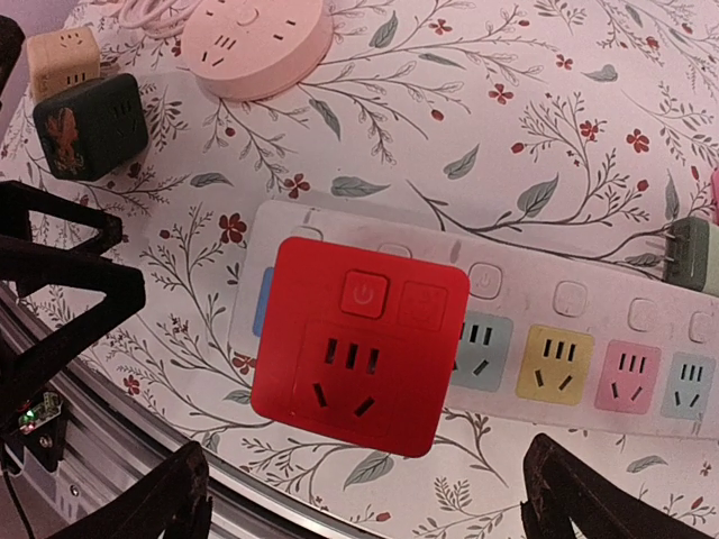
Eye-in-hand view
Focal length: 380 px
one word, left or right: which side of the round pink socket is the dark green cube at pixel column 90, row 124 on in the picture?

left

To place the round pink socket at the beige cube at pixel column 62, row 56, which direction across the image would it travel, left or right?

left

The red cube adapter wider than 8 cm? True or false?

false

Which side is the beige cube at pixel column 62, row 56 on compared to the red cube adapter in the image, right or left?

left

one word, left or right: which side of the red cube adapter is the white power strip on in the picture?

right

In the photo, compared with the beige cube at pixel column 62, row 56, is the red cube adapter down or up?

down

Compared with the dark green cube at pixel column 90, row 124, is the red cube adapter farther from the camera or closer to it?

closer

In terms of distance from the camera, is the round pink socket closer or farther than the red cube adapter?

farther

